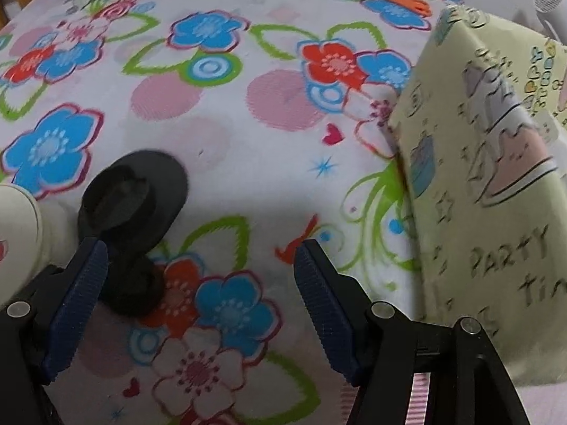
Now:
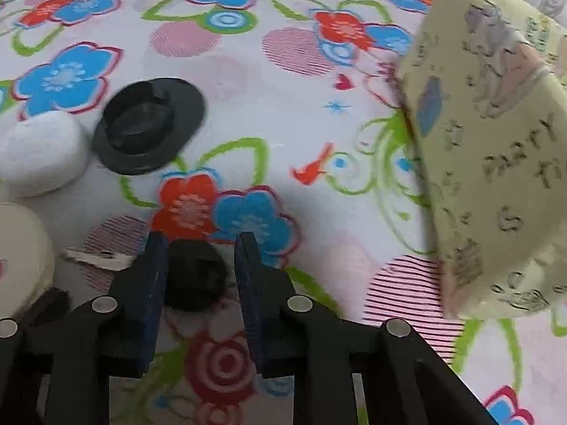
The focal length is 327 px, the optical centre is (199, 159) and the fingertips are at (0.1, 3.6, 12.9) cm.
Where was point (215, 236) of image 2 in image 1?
[198, 322]
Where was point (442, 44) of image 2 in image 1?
[437, 100]
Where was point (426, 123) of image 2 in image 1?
[418, 183]
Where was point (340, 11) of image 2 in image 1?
[330, 41]
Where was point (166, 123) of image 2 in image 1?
[147, 207]
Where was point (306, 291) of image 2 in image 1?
[286, 373]
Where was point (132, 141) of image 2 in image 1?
[114, 229]
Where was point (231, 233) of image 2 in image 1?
[213, 320]
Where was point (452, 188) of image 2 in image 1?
[441, 266]
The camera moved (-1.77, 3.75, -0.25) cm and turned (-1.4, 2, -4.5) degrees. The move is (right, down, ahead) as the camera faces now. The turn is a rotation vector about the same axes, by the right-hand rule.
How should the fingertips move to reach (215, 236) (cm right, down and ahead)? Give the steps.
In image 1: (198, 322)
Lens distortion: too large to triangulate
Estimated depth ≈ 14.0 cm
Right of the camera = (x - centre x) × depth / focal length = (215 - 199) × 14.0 / 327 = 0.7 cm
Down from the camera = (y - centre y) × depth / focal length = (236 - 159) × 14.0 / 327 = 3.3 cm
From the fingertips = (right, down, depth) - fingertips = (0.7, 3.3, 14.0) - (0.1, 3.6, 12.9) = (0.6, -0.3, 1.1) cm
Between the fingers? maybe
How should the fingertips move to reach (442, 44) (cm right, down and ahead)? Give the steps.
In image 1: (437, 100)
Lens distortion: too large to triangulate
Estimated depth ≈ 12.6 cm
Right of the camera ≈ 12.5 cm
Down from the camera ≈ -6.0 cm
From the fingertips = (right, down, depth) - fingertips = (12.5, -6.0, 12.6) - (0.1, 3.6, 12.9) = (12.4, -9.6, -0.3) cm
Between the fingers? no
